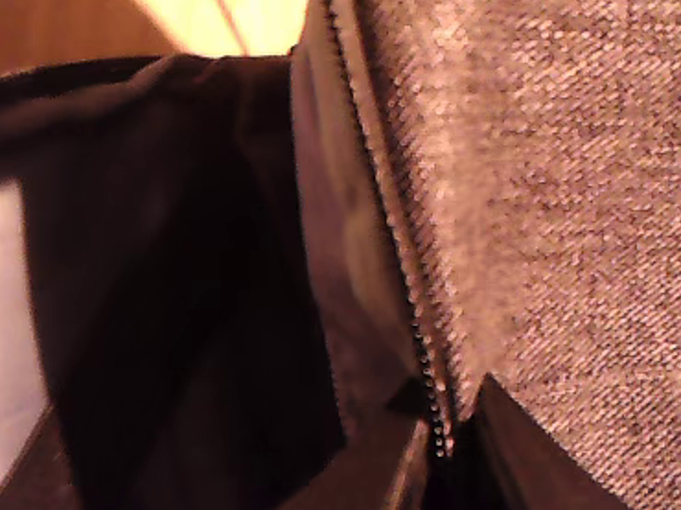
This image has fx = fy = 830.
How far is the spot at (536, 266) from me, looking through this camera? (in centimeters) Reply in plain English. The camera sees the spot at (536, 266) at a depth of 16.7cm.
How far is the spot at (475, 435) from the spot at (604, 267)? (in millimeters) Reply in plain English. A string stretched from the spot at (475, 435) to the spot at (604, 267) would measure 76mm.
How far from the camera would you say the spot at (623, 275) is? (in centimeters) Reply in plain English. Along the camera's viewing axis, the spot at (623, 275) is 17.4cm out.
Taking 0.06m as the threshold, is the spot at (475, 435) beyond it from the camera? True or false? true
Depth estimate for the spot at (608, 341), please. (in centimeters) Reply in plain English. The spot at (608, 341) sits 17.2cm from the camera.
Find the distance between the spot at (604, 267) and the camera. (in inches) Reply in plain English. The spot at (604, 267) has a depth from the camera of 6.8in.
